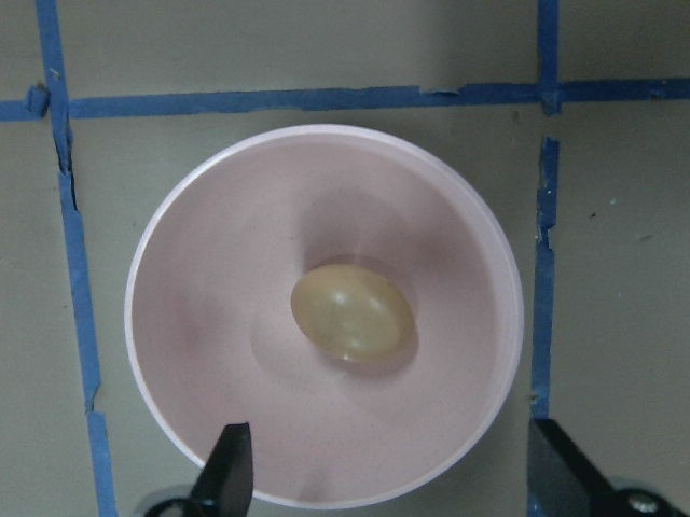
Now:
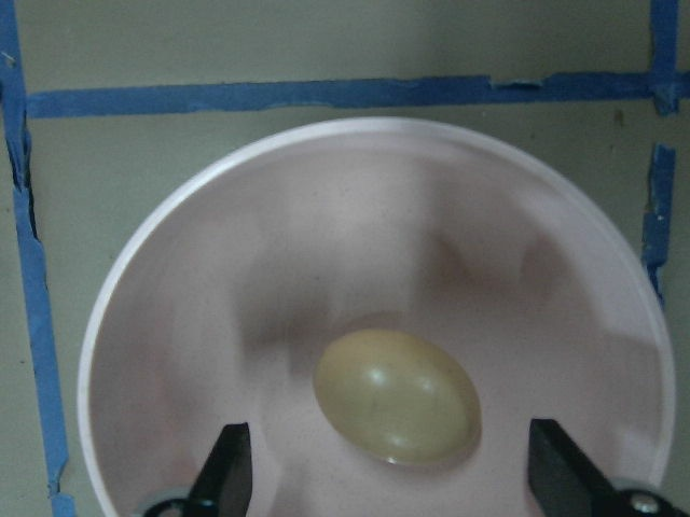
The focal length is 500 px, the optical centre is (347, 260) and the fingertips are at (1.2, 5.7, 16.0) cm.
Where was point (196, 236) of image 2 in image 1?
[202, 207]
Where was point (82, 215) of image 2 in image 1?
[112, 193]
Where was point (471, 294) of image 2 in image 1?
[405, 245]
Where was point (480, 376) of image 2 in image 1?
[414, 299]
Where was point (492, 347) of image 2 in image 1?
[422, 282]
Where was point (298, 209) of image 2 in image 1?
[275, 186]
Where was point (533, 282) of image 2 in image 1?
[446, 238]
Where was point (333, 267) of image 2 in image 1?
[303, 229]
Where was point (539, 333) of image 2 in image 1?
[452, 273]
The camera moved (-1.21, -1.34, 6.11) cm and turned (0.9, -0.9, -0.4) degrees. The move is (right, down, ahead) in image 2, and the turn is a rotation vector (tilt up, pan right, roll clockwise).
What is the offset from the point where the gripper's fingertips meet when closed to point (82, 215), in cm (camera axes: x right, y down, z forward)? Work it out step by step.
In image 1: (112, 193)
Lens distortion: small
Without the rotation = (112, 193) rotated by (-0.9, 0.9, 0.4) degrees = (122, 200)
Disparity in x = 122 - 82 = 40 px
Pixels from centre = 122 - 347 = -225 px
Depth = (focal length × move right - pixels from centre × move ahead) / disparity = (500 × (-1.21) - (-225) × 6.11) / 40 = (-605 - (-1374.75)) / 40 = 769.75 / 40 = 19.2 cm
Right of the camera = (x - centre x) × depth / focal length = (82 - 347) × 19.2 / 500 = -10.2 cm
Down from the camera = (y - centre y) × depth / focal length = (215 - 260) × 19.2 / 500 = -1.7 cm
Offset = (right, down, depth) - fingertips = (-10.2, -1.7, 19.2) - (1.2, 5.7, 16.0) = (-11.4, -7.4, 3.2) cm
Would the fingertips close on that exact spot? no
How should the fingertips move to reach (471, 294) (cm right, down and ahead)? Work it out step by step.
In image 1: (405, 245)
Lens distortion: small
Without the rotation = (405, 245) rotated by (-0.9, 0.9, 0.4) degrees = (413, 253)
Disparity in x = 413 - 471 = -58 px
Pixels from centre = 413 - 347 = 66 px
Depth = (focal length × move right - pixels from centre × move ahead) / disparity = (500 × (-1.21) - 66 × 6.11) / (-58) = (-605 - 403.26) / (-58) = -1008.26 / (-58) = 17.4 cm
Right of the camera = (x - centre x) × depth / focal length = (471 - 347) × 17.4 / 500 = 4.3 cm
Down from the camera = (y - centre y) × depth / focal length = (294 - 260) × 17.4 / 500 = 1.2 cm
Offset = (right, down, depth) - fingertips = (4.3, 1.2, 17.4) - (1.2, 5.7, 16.0) = (3.1, -4.5, 1.4) cm
Would the fingertips close on that exact spot? no
